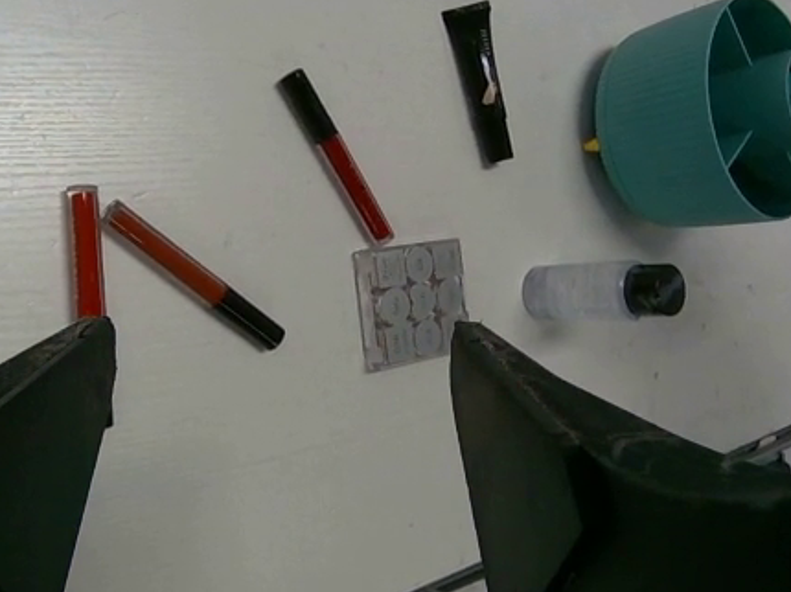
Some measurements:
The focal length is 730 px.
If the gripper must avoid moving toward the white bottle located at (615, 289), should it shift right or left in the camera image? left
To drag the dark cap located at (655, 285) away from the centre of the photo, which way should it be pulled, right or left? right
